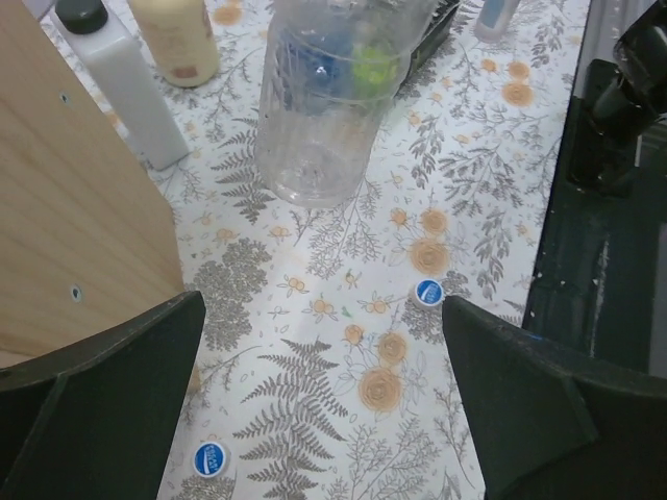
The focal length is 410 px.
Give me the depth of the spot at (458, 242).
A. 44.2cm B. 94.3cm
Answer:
A.
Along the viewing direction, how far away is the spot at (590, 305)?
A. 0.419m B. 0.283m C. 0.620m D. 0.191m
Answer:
A.
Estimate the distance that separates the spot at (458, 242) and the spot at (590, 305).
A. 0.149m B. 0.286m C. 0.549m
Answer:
A.
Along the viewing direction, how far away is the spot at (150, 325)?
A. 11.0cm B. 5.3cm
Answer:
A.
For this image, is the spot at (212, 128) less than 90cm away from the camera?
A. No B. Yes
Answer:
B.
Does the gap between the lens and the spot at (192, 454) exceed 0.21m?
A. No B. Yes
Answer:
B.
